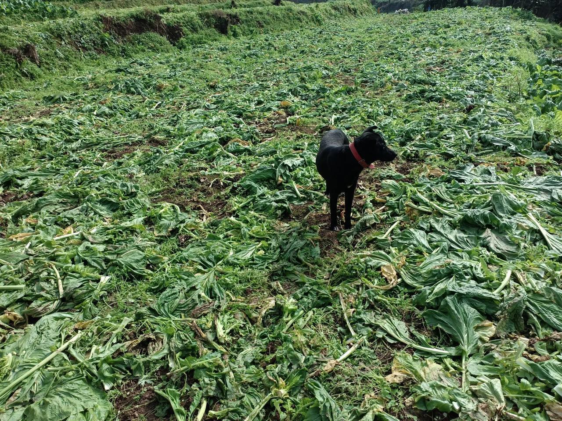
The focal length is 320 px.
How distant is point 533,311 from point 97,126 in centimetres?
1256

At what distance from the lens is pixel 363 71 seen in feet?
53.0

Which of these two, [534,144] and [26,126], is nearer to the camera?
[534,144]

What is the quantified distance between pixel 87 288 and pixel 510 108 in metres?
11.8

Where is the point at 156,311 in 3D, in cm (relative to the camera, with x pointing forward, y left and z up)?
(455, 176, -144)

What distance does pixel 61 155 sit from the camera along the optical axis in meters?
9.16

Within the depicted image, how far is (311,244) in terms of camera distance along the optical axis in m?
5.71

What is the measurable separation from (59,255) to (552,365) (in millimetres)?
6828

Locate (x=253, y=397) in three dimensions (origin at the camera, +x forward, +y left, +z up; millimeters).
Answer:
(3533, 308, -2072)

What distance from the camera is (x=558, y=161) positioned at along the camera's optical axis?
6934mm

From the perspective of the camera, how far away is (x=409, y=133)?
8.96 meters

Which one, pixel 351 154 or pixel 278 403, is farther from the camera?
pixel 351 154

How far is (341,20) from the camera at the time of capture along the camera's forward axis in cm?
4066

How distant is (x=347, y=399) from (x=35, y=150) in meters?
10.4

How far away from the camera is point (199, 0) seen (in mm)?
34656

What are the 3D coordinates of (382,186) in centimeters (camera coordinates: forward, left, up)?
(694, -219, 52)

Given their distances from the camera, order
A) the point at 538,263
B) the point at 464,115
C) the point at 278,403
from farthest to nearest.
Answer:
the point at 464,115, the point at 538,263, the point at 278,403

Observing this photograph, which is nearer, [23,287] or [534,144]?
[23,287]

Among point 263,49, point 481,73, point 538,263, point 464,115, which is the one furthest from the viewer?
point 263,49

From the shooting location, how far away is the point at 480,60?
15102mm

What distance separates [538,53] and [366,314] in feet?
80.2

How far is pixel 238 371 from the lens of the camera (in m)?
3.78

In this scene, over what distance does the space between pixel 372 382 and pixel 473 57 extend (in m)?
17.5
